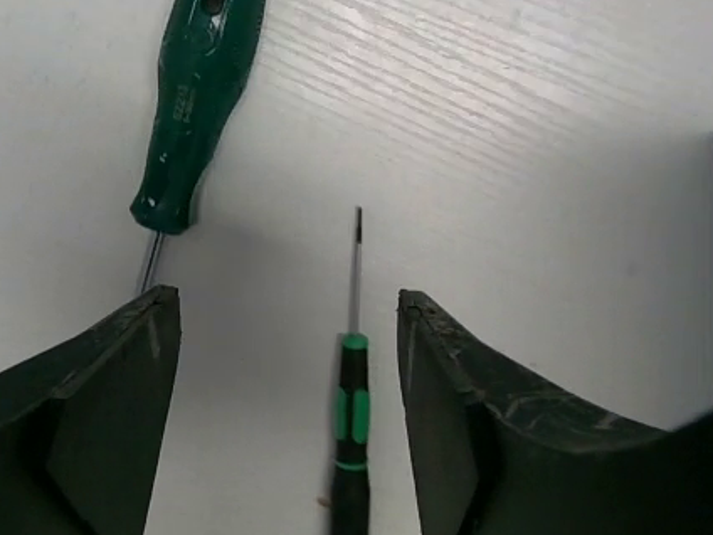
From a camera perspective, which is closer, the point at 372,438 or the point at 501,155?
the point at 501,155

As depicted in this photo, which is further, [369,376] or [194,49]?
[369,376]

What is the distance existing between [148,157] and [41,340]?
0.296 ft

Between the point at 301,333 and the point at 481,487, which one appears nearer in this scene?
the point at 481,487

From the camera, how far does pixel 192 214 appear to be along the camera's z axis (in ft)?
0.801

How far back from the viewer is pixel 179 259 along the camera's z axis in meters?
0.247

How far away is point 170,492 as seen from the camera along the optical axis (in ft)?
0.884

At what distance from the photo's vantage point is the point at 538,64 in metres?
0.241

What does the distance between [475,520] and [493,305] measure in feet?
0.602

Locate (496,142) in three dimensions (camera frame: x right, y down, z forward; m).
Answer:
(0.052, -0.047, 0.246)

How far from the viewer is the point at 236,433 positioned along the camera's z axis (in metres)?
0.265

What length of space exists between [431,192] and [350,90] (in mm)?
48

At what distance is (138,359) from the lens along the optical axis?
0.380ft

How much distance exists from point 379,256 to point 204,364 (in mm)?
80

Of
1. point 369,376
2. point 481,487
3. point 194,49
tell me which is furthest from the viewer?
point 369,376

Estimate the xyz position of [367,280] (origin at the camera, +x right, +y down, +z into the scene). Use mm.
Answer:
(4, 5, 255)

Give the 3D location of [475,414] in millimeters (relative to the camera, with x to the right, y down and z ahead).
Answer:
(14, 18, 82)

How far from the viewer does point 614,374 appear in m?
0.271

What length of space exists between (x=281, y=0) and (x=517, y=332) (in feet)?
0.504

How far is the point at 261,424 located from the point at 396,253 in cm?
8.7

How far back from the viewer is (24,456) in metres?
0.071

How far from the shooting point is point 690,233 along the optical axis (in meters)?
0.260

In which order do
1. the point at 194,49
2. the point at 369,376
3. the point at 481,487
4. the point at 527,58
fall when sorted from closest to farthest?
the point at 481,487 → the point at 194,49 → the point at 527,58 → the point at 369,376
